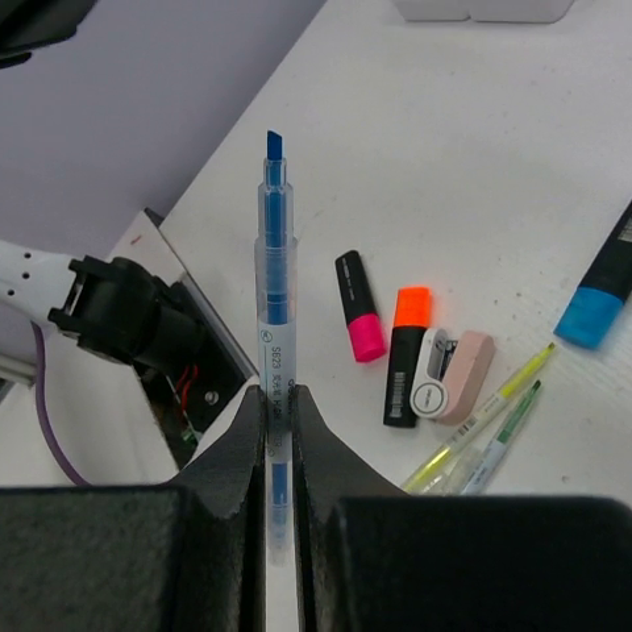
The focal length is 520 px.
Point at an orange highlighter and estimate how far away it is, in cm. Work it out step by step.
Location: (412, 319)
Edges: (397, 427), (416, 287)
Apparent size = √((416 - 397)² + (427 - 287)²) = 141 px
Real size ≈ 10.5 cm
Depth = focal length × real size / apparent size = 520 × 10.5 / 141 = 38.7 cm
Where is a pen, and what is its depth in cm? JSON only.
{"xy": [479, 420], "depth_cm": 32.7}
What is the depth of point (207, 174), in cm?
69.4
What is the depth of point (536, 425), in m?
0.31
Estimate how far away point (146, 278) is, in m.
0.48
